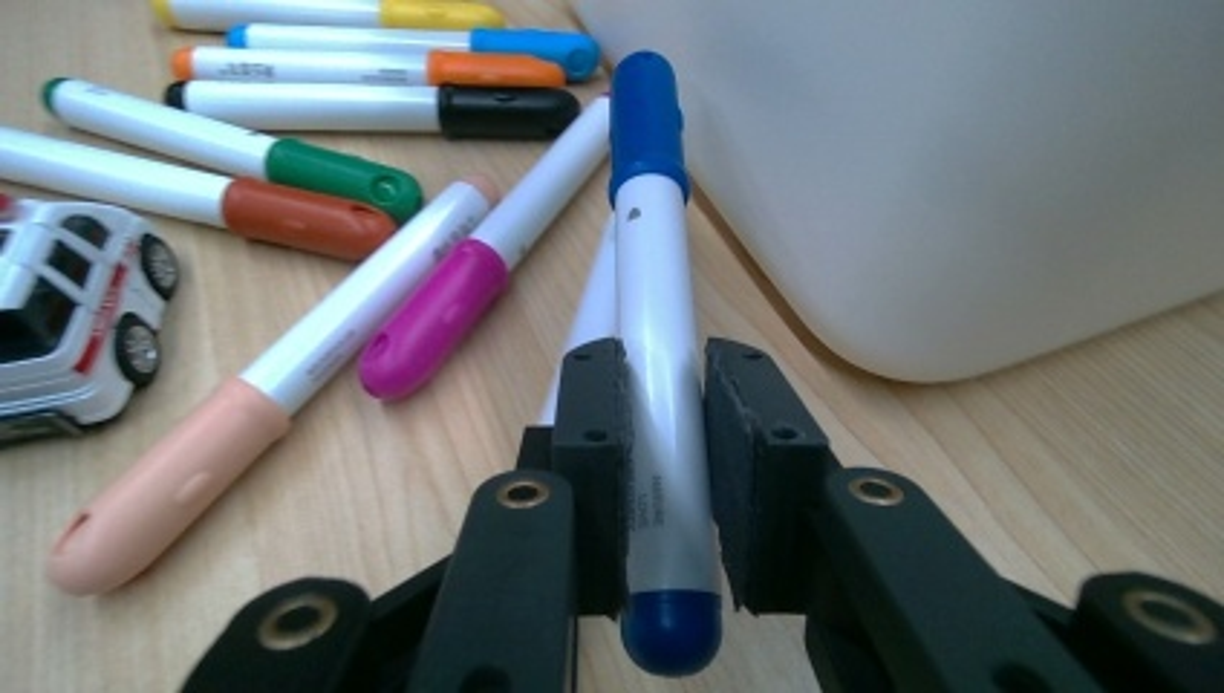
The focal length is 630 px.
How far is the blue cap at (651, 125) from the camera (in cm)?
15.8
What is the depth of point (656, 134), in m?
0.150
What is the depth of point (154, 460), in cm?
12.4
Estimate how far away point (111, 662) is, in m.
0.116
